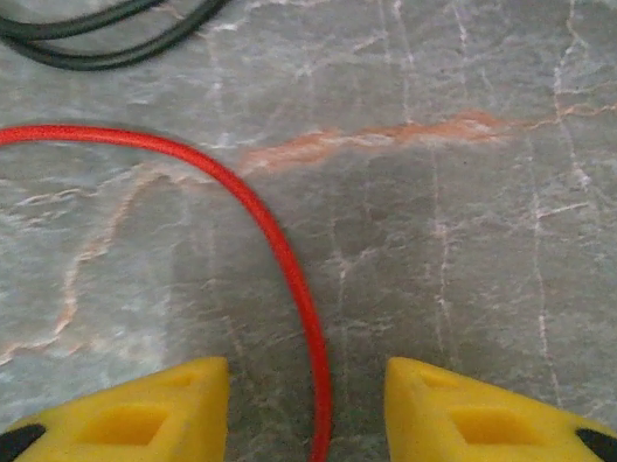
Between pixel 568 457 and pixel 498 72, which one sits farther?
pixel 498 72

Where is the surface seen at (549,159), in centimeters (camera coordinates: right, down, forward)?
(4.7, -1.4, 8.8)

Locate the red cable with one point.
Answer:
(279, 247)

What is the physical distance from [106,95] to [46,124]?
0.61 inches

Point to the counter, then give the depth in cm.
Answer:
(490, 259), 9.1 cm

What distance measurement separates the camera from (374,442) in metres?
0.10

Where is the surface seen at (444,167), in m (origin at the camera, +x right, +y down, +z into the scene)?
(0.027, -0.013, 0.090)

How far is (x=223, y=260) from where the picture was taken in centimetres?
9.7

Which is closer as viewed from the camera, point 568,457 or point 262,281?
point 568,457

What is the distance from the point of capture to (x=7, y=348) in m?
0.10

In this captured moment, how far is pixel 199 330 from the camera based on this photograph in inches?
3.89

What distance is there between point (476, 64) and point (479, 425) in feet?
0.21

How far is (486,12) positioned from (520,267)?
5.1cm

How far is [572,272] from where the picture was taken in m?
0.09

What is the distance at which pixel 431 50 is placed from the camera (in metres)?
0.09

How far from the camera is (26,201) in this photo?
101 millimetres

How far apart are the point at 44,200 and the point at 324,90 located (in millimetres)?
66

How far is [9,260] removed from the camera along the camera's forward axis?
10.2cm
